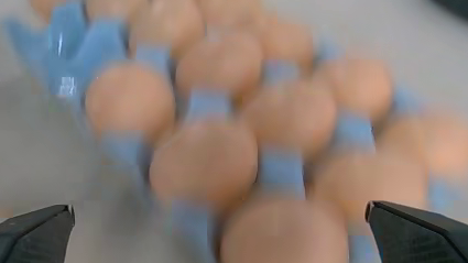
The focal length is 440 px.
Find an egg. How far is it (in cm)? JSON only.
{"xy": [284, 248], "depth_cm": 14.3}
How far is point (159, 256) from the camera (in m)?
0.177
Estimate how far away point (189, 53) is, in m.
0.219
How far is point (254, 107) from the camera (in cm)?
19.4
